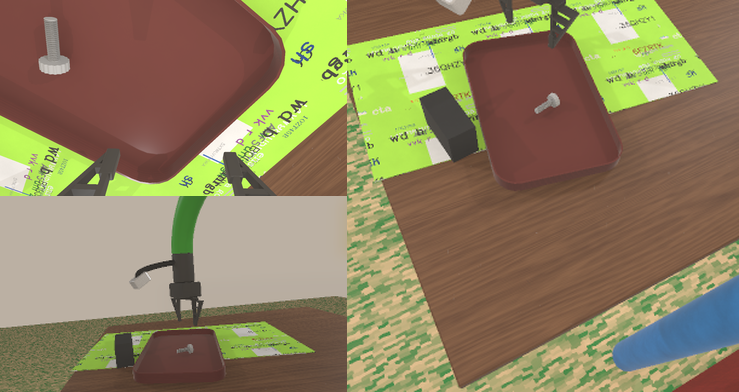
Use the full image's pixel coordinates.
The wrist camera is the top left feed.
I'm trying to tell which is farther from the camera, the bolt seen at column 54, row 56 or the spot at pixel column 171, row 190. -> spot at pixel column 171, row 190
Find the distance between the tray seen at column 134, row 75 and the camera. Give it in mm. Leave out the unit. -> 172
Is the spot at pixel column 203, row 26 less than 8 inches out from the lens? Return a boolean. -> true
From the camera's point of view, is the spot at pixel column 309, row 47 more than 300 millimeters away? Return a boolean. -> false
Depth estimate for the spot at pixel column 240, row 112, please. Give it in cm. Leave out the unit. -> 17
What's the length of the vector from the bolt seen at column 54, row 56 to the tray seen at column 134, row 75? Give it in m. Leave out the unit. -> 0.06
